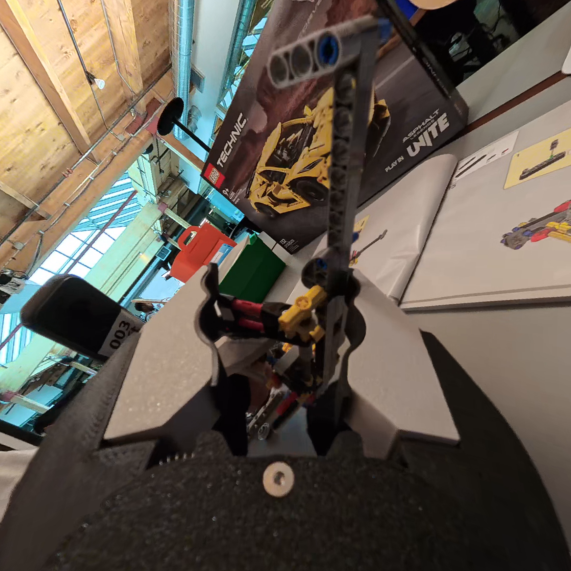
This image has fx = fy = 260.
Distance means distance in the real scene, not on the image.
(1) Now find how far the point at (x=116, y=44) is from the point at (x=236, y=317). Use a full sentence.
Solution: The point at (x=116, y=44) lies at a distance from the point at (x=236, y=317) of about 5427 mm.
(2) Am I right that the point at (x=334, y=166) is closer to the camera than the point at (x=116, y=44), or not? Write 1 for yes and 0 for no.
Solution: 1
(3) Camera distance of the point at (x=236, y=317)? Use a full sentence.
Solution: The z-distance from the camera to the point at (x=236, y=317) is 135 mm.
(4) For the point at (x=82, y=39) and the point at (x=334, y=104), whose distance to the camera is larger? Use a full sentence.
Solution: Of the two, the point at (x=82, y=39) and the point at (x=334, y=104), the farther is the point at (x=82, y=39).
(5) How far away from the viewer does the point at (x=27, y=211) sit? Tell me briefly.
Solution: The point at (x=27, y=211) is at a depth of 4138 mm.
